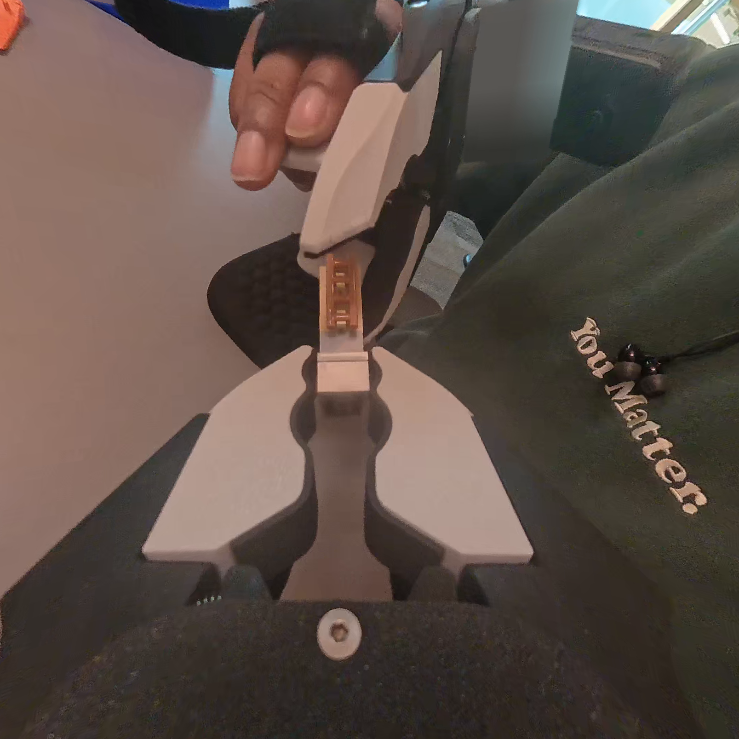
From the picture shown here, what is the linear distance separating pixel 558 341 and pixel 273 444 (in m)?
0.262

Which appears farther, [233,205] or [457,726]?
[233,205]

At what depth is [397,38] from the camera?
0.426 ft

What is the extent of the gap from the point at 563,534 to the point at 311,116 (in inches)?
5.10

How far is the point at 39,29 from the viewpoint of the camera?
33.1 cm

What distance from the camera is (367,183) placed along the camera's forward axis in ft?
0.364

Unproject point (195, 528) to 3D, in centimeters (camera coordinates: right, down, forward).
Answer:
(-3.1, 2.8, 6.3)

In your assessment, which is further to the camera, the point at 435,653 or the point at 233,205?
the point at 233,205

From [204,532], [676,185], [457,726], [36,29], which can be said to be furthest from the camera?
[36,29]

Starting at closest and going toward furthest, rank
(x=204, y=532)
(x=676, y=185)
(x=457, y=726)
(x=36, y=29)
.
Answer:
1. (x=457, y=726)
2. (x=204, y=532)
3. (x=676, y=185)
4. (x=36, y=29)

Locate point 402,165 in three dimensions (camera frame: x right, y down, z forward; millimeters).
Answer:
(11, -68, 128)

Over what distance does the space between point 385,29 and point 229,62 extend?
0.308ft

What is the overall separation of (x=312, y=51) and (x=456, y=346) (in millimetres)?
254

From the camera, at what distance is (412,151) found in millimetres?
135

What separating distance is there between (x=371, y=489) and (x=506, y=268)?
304mm

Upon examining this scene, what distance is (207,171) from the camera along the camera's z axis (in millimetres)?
372

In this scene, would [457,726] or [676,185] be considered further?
[676,185]

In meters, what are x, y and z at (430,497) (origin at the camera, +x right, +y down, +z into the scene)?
(0.012, 0.025, 0.073)

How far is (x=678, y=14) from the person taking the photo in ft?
12.595

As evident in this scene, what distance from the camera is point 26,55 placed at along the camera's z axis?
0.310 meters

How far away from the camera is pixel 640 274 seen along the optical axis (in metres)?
0.262

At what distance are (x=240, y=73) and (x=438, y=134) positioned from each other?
0.085 m

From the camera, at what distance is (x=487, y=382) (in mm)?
313
